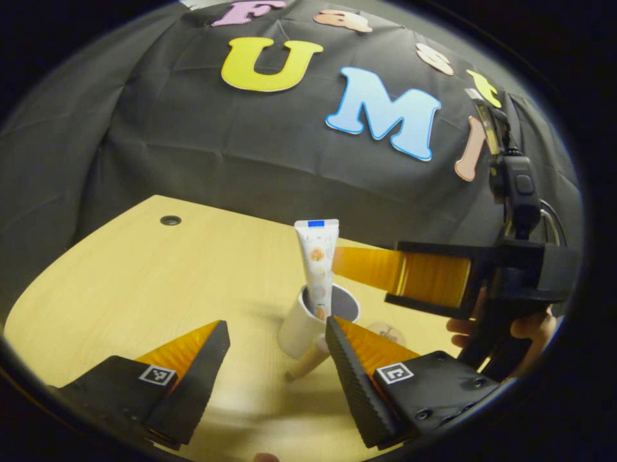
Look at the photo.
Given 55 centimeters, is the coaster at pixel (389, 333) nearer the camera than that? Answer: yes
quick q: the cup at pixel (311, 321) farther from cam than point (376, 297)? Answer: no
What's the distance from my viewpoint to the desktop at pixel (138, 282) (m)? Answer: 0.273 meters
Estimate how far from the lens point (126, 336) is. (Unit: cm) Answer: 17.0 centimeters
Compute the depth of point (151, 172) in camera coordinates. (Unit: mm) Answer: 558 millimeters
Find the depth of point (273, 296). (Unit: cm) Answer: 38.1 centimeters
